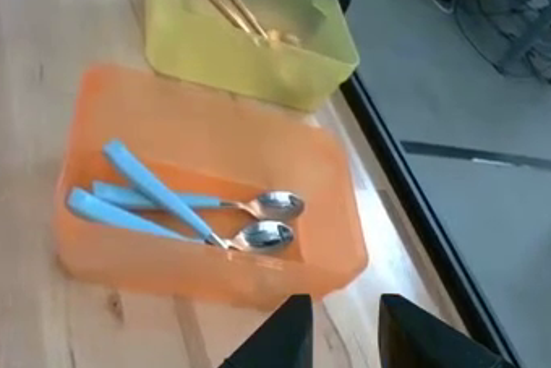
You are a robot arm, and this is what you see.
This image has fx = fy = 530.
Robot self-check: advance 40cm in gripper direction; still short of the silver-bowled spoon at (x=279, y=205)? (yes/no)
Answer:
no
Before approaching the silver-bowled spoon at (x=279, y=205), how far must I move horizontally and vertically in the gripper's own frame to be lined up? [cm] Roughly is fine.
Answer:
3 left and 7 down
